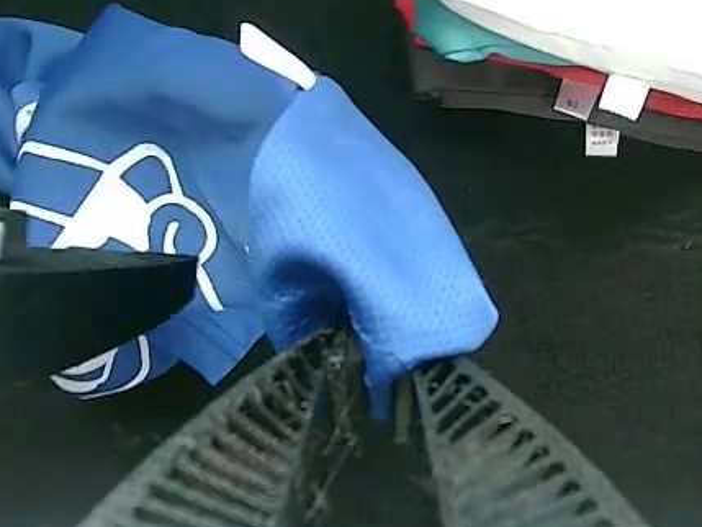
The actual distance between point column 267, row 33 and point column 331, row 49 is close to 2.9 cm.
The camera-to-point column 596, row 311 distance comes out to 31.8 cm.
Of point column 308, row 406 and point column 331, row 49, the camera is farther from point column 331, row 49.
